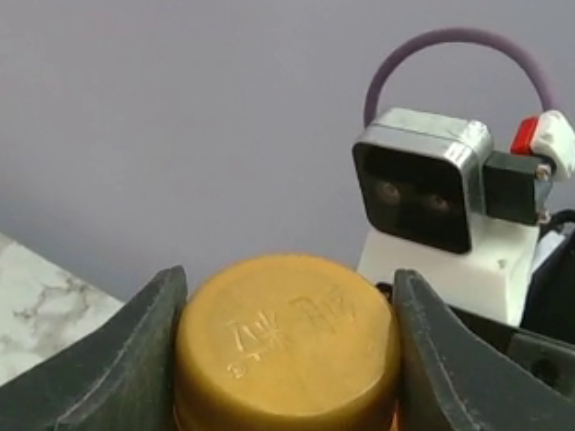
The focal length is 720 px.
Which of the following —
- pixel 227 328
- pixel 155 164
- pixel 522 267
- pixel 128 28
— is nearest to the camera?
pixel 227 328

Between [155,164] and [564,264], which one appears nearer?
[564,264]

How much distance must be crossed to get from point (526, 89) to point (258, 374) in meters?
0.598

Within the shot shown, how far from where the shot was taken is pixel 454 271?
0.780ft

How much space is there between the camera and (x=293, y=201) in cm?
72.6

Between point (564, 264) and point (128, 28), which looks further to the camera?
point (128, 28)

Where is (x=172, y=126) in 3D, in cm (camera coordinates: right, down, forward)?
(-11.1, -8.7, 70.2)

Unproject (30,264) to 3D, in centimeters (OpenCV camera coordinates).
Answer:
(-24.6, 4.6, 70.7)

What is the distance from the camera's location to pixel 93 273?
2.514 feet

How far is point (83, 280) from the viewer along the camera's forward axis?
29.91 inches

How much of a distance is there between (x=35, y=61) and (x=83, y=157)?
3.99 inches

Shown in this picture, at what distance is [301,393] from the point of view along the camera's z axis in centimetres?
11.5

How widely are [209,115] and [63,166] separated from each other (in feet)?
0.523

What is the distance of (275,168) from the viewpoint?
71.1cm

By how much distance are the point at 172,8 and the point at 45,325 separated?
306mm

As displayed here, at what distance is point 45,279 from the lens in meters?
0.703

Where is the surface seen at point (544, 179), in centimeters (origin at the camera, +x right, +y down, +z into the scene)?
(8.0, -1.1, 22.2)

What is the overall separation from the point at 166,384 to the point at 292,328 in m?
0.023

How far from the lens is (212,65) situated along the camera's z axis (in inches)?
26.42

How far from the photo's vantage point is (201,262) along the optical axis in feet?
2.513

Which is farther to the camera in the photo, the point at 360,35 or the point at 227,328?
the point at 360,35

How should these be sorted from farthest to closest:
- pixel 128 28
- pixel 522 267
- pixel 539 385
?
pixel 128 28, pixel 522 267, pixel 539 385

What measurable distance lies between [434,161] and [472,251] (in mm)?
36
